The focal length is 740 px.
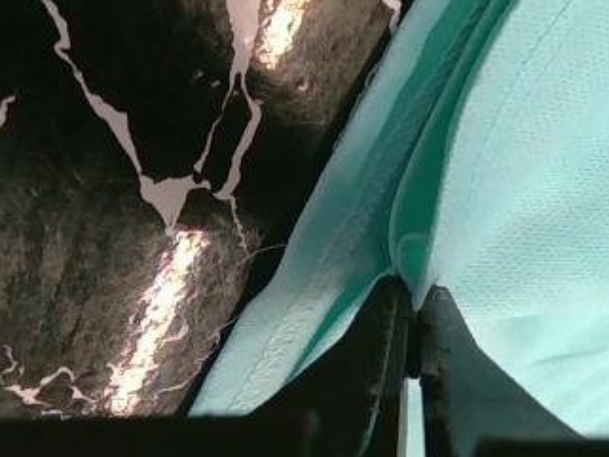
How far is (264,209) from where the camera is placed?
12.7 centimetres

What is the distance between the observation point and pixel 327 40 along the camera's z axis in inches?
4.24

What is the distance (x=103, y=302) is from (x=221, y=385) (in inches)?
1.52

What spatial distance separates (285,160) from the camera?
0.121 m

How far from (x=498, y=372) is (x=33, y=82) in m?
0.067

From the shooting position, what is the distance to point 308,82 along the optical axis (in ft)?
0.366

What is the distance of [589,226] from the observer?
166 mm

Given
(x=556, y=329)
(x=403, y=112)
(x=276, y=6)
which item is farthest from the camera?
(x=556, y=329)

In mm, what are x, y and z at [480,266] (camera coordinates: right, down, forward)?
(37, 8, 153)

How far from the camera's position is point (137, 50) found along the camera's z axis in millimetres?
96

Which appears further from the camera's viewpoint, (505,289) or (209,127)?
(505,289)

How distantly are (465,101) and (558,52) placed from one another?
0.020 metres

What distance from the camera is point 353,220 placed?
13.5 cm

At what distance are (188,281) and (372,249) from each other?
3.4 centimetres

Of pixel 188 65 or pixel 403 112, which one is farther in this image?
pixel 403 112

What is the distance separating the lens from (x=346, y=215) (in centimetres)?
13.4

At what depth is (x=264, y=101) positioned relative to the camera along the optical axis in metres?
0.111

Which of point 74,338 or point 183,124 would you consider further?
point 74,338

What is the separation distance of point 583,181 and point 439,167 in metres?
0.043

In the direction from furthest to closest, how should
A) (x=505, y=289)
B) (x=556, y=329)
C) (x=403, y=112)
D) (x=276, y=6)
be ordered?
(x=556, y=329) → (x=505, y=289) → (x=403, y=112) → (x=276, y=6)

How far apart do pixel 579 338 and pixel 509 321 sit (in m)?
0.043

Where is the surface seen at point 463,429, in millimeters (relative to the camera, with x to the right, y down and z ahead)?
(16, 21, 74)

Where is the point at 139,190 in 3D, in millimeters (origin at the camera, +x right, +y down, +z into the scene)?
(-23, -6, 112)
